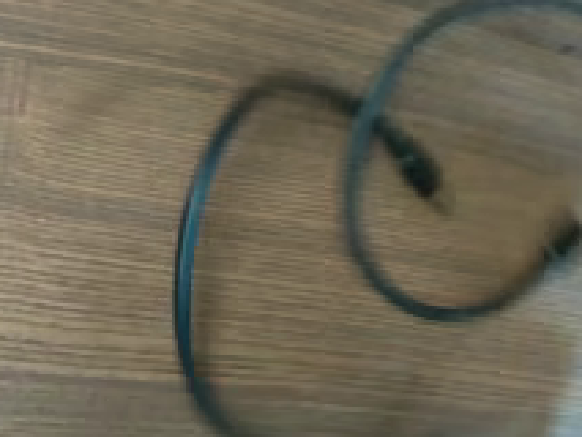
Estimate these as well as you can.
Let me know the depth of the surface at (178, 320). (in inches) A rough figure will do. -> Close to 12 inches.
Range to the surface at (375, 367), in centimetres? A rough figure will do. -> It's 34 centimetres away.
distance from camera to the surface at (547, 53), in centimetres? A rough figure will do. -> 39 centimetres or so.
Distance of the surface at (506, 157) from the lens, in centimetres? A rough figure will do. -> Roughly 38 centimetres.
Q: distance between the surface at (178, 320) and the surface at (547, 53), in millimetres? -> Around 202 millimetres, point to point.
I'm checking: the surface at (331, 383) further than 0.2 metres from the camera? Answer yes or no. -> yes
